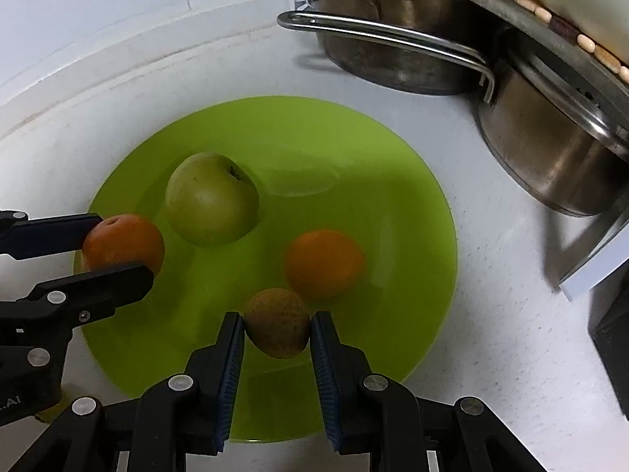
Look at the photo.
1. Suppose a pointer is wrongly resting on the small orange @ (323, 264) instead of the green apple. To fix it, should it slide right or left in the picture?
left
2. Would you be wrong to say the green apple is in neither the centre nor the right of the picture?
no
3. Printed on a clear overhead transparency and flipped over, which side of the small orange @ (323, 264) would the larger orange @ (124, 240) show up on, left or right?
right
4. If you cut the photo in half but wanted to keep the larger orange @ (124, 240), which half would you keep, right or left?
left
